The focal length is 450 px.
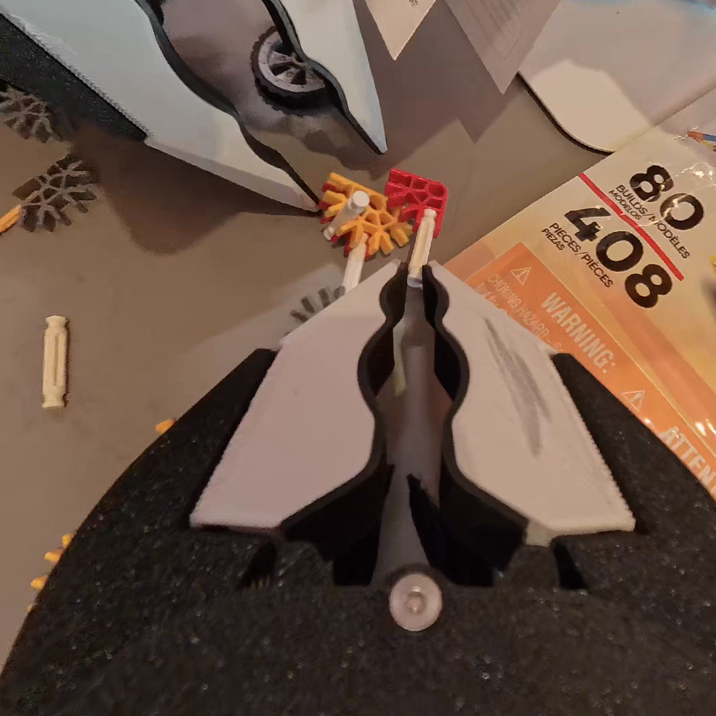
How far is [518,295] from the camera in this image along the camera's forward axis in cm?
16.1

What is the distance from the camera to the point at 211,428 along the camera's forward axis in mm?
83

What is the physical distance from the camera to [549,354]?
0.300ft

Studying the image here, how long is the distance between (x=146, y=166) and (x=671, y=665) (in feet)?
0.736

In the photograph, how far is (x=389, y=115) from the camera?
0.192m

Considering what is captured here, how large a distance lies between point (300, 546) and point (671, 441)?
13.3cm

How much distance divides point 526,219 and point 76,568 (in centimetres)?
16.7

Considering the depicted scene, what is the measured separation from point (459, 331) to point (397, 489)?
0.080 m

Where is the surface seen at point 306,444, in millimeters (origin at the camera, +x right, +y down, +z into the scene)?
(-8, 14, 78)

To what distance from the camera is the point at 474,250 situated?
170 millimetres

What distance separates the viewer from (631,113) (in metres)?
0.177

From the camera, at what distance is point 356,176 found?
0.188 m

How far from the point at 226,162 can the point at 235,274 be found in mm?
47

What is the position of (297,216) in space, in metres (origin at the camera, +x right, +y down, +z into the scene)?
(-0.024, -0.060, 0.186)

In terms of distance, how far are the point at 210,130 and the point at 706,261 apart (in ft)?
0.610

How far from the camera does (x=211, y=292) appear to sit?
0.184 metres

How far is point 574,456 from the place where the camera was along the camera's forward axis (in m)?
0.071

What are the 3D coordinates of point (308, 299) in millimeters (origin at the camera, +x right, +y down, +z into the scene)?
(-18, -24, 179)
